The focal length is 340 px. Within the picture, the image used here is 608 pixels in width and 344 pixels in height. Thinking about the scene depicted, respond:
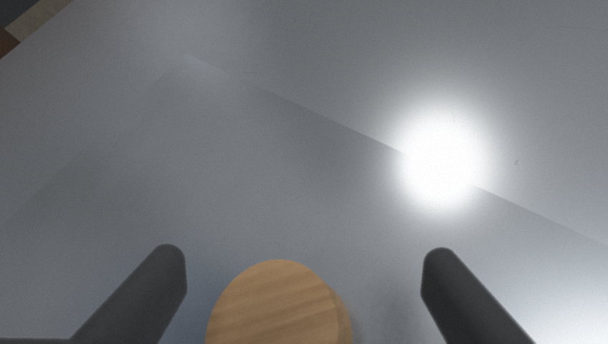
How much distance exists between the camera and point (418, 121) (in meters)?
0.193

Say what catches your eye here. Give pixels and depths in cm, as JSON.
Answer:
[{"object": "cylinder", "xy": [279, 308], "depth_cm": 14.1}]

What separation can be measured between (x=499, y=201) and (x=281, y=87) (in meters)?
0.163

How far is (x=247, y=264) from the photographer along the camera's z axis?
0.600 ft

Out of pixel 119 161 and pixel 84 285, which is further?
pixel 119 161

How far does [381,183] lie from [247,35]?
208mm

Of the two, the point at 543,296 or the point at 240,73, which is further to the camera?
the point at 240,73

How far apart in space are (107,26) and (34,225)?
1.004ft

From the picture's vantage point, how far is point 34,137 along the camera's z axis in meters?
0.361

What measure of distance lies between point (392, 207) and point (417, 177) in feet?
0.067

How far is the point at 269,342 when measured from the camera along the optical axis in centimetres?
13.5

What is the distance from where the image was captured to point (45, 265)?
0.243 m

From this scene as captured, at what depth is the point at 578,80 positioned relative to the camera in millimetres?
170

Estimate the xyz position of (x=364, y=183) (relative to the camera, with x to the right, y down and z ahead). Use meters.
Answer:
(0.032, 0.006, 0.183)

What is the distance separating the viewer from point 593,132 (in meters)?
0.155

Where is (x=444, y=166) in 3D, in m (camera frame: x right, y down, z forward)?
(0.070, -0.003, 0.172)

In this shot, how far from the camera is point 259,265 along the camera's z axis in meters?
0.155

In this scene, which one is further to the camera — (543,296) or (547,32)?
(547,32)
